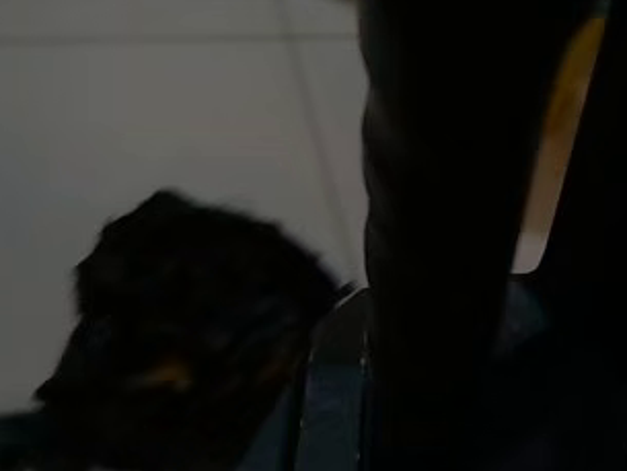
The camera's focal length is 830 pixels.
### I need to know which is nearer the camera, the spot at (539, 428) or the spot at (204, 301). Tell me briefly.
The spot at (539, 428).

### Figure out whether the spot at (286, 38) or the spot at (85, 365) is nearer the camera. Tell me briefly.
The spot at (85, 365), it seems.

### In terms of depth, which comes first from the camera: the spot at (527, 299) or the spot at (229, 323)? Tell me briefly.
The spot at (527, 299) is nearer the lens.

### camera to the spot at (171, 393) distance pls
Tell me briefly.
0.747 metres from the camera.

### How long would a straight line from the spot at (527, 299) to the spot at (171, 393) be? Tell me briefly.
The distance is about 0.700 metres.

